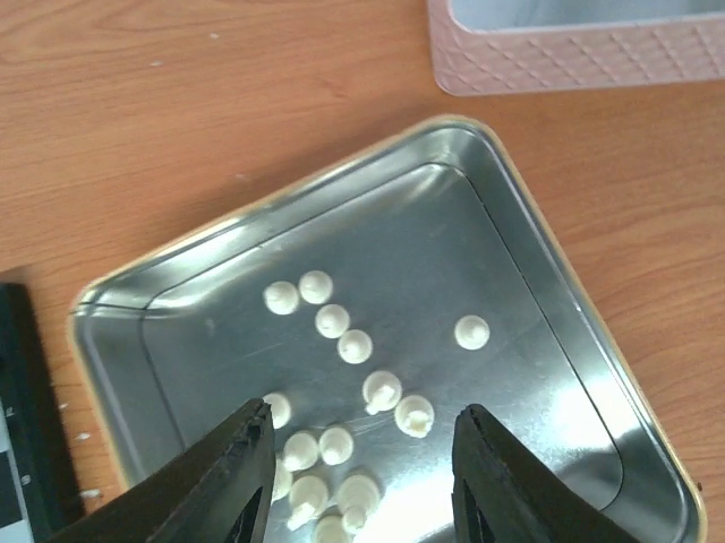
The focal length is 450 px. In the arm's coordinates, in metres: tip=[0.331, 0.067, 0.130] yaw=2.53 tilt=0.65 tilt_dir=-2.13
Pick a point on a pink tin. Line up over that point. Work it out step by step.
Pink tin: at (577, 50)
Going straight down, the gripper lands at: (380, 379)
Offset right in the image: about 0.091 m
Offset up in the image: about 0.145 m
Image right, in the arm's axes = (cos(yaw), sin(yaw)) = (cos(2.53), sin(2.53)) = (-0.819, 0.574)
Image up, in the arm's axes = (-sin(yaw), cos(yaw)) = (-0.574, -0.819)
Move = offset right * image right + offset up * image up = 0.091 * (-0.819, 0.574) + 0.145 * (-0.574, -0.819) = (-0.158, -0.067) m
Goal = tip + move = (0.331, 0.067) + (-0.158, -0.067) = (0.173, 0.000) m
Length of the move = sqrt((-0.158)^2 + (-0.067)^2) = 0.172 m
Lined up to begin with (within 0.02 m)? 0.172 >= 0.02, so no
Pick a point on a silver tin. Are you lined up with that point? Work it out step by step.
Silver tin: at (534, 294)
Going straight down, the gripper lands at: (380, 379)
Offset right in the image: about 0.073 m
Offset up in the image: about 0.038 m
Image right, in the arm's axes = (cos(yaw), sin(yaw)) = (cos(2.53), sin(2.53)) = (-0.819, 0.574)
Image up, in the arm's axes = (-sin(yaw), cos(yaw)) = (-0.574, -0.819)
Move = offset right * image right + offset up * image up = 0.073 * (-0.819, 0.574) + 0.038 * (-0.574, -0.819) = (-0.082, 0.011) m
Goal = tip + move = (0.331, 0.067) + (-0.082, 0.011) = (0.249, 0.078) m
Length of the move = sqrt((-0.082)^2 + 0.011^2) = 0.083 m
Lined up (within 0.02 m)? 0.083 >= 0.02, so no
